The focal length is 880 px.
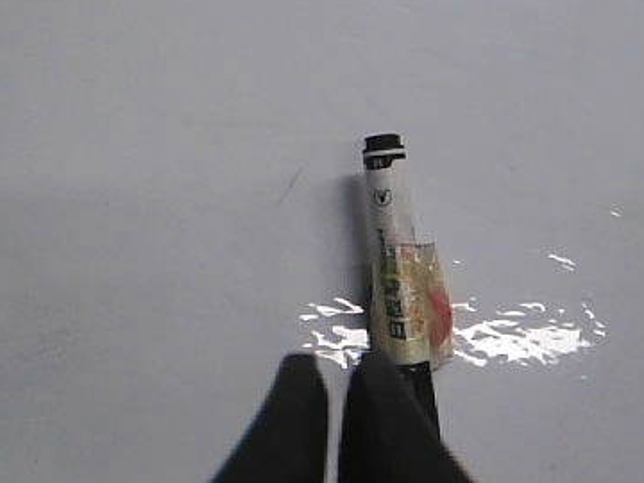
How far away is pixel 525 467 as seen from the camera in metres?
0.331

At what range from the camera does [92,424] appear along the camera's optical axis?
31.8 centimetres

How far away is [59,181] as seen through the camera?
12.63 inches

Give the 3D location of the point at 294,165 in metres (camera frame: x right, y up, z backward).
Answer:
(-0.010, 0.028, -0.329)

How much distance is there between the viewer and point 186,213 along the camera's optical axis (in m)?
0.324

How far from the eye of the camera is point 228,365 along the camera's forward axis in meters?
0.323

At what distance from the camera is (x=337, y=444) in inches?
4.21

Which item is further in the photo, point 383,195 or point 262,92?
point 262,92

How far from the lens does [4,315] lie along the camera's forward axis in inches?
12.47

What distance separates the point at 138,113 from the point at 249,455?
25.4cm

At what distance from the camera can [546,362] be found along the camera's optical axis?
0.334 metres

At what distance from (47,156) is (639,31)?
0.232m

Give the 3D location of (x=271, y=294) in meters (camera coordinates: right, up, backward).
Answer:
(-0.019, -0.019, -0.326)

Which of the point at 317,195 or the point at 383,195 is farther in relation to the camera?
the point at 317,195

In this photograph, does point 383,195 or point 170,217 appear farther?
point 170,217

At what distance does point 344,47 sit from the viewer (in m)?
0.333

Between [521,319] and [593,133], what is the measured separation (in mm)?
78

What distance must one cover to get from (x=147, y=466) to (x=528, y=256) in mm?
158

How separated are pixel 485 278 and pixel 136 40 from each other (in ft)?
0.520

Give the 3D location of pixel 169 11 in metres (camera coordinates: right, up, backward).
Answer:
(-0.058, 0.087, -0.328)

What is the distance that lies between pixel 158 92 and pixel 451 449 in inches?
6.69
